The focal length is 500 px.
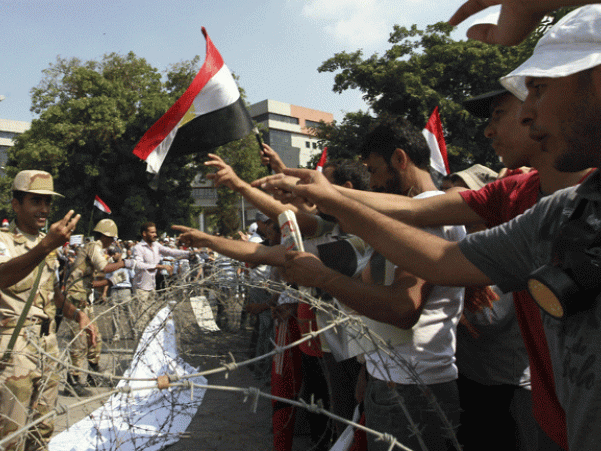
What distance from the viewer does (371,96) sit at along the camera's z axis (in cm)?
2273

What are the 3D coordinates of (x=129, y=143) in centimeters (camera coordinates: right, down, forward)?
(-942, -452, 2785)

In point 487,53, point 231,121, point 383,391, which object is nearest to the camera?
point 383,391

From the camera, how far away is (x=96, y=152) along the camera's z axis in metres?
27.1

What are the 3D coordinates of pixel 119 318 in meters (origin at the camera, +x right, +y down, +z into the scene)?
(-1.00, 0.52, 2.80)

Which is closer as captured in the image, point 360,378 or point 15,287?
point 360,378

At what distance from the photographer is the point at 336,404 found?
3.50 m

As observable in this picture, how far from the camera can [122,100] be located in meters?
28.0

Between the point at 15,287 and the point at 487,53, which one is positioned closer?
the point at 15,287

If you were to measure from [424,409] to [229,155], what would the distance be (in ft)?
97.8

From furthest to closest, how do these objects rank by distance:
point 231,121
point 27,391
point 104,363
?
point 104,363 > point 231,121 > point 27,391

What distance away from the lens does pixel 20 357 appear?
10.6ft

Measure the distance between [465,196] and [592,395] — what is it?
1.21 metres

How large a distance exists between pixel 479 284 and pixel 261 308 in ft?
4.85

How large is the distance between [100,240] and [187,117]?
137 inches

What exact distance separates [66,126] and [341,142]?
14.6m

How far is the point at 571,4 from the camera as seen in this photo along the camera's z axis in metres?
0.87

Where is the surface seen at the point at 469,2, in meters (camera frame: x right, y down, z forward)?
(0.36, -0.48, 1.06)

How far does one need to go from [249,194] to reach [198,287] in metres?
1.02

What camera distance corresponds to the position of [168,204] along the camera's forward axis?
29222mm

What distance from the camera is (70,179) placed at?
27.1 meters

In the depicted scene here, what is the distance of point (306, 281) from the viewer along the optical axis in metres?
1.98

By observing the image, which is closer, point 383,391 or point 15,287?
point 383,391
